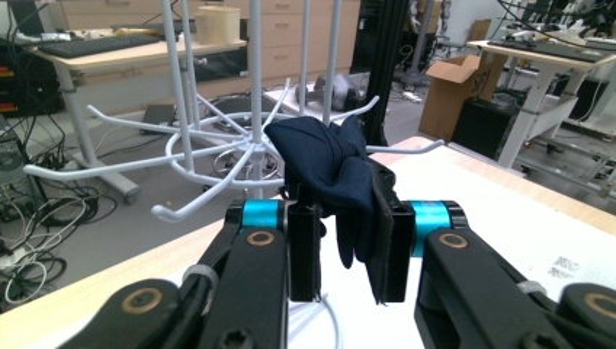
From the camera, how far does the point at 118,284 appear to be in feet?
1.157

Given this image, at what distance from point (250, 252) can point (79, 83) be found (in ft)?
5.736

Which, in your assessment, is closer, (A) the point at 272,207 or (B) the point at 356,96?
(A) the point at 272,207

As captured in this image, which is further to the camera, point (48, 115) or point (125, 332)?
point (48, 115)

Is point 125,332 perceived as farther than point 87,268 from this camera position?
No

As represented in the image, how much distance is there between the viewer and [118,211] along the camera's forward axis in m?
1.371

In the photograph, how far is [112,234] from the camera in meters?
1.251

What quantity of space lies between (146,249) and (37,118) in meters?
1.617

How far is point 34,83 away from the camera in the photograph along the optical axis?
1.975 metres

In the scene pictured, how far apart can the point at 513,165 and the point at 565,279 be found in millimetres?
1842

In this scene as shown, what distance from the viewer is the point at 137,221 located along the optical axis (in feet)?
4.350

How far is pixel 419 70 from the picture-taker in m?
3.469

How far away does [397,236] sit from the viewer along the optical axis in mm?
81

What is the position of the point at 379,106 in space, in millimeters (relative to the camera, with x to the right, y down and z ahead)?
(326, -307, 1437)

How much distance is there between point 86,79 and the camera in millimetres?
1439

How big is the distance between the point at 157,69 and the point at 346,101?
133.7 centimetres

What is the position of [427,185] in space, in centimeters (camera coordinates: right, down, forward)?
(20.8, 1.9, 54.7)
